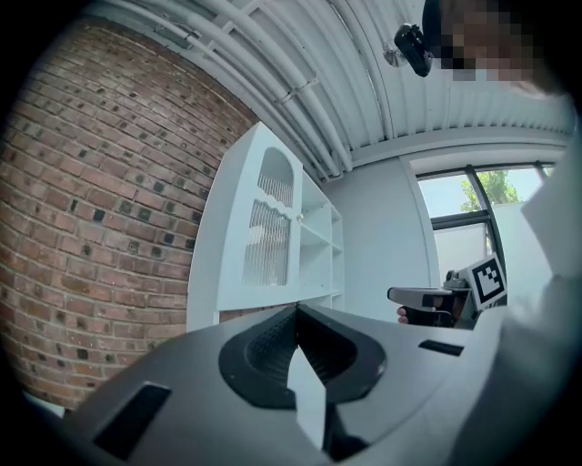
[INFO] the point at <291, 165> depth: 22.8 inches.
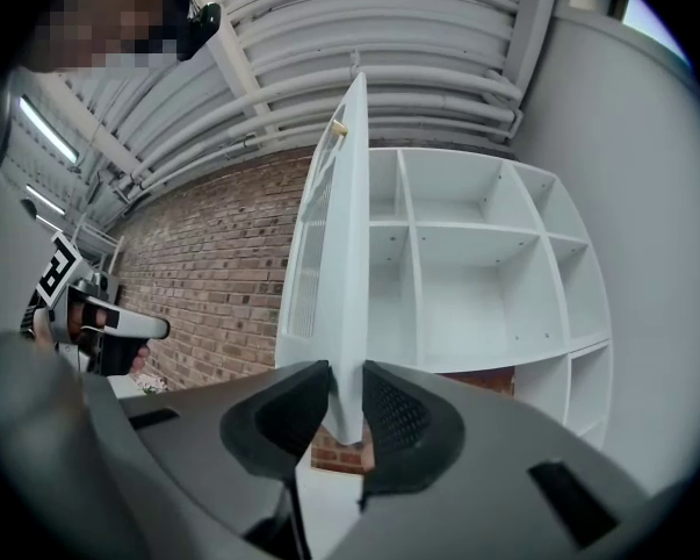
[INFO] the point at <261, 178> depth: 39.4 inches.
